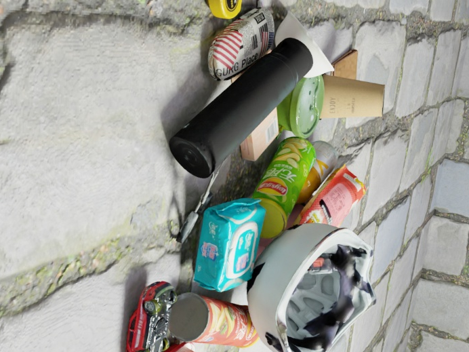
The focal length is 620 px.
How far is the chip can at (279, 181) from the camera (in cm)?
102.2
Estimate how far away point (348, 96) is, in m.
1.143
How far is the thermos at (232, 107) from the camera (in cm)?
85.1
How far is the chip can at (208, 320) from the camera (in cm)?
96.3
